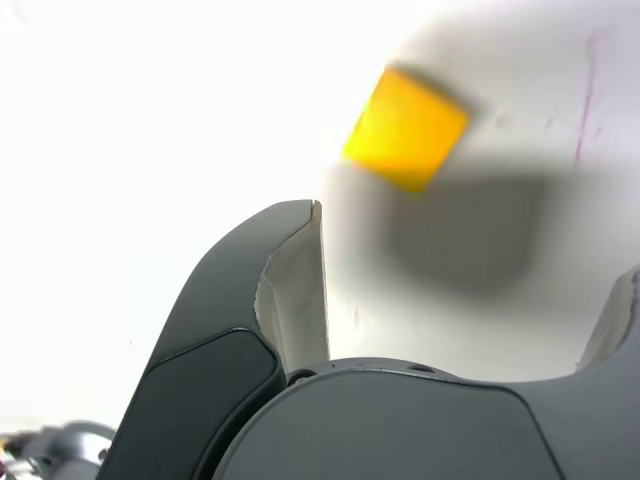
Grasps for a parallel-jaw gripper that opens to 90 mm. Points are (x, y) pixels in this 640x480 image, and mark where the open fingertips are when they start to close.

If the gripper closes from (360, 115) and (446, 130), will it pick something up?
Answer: No

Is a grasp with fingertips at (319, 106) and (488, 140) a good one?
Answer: Yes

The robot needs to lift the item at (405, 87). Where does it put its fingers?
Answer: [[345, 89], [459, 155]]

